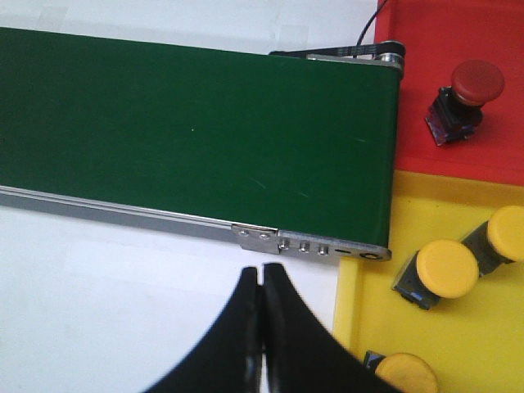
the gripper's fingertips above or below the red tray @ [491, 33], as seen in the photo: Below
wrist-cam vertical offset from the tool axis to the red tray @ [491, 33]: 7.2cm up
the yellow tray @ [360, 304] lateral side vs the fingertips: Right
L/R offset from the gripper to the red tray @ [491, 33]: 23.1cm right
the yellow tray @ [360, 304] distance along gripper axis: 17.2cm
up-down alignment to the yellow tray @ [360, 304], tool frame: 13.0cm down
